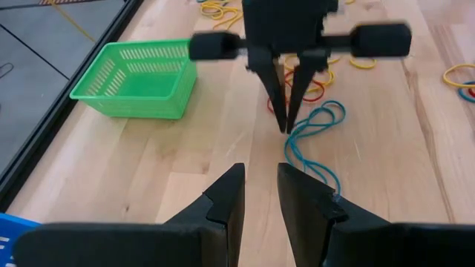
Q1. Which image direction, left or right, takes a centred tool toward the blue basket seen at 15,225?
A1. left

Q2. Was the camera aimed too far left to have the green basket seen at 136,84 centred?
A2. no

